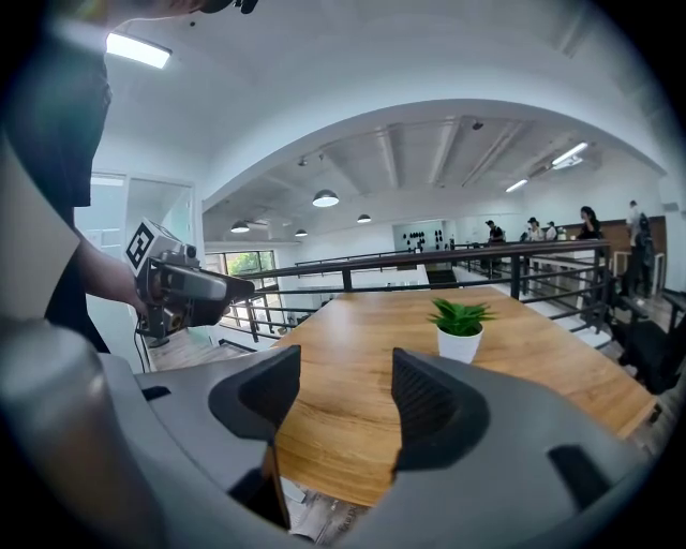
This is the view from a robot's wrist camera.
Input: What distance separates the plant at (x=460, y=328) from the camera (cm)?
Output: Around 31.0 centimeters.
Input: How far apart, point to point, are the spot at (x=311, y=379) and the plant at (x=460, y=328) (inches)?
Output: Around 14.4 inches.
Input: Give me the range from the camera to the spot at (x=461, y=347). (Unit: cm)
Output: Around 28.6 centimeters.
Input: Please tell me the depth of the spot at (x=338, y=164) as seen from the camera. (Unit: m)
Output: Around 3.743 meters.
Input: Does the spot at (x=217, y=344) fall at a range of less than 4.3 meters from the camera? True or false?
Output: True.
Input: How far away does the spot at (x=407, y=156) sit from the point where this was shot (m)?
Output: Around 3.615 meters.
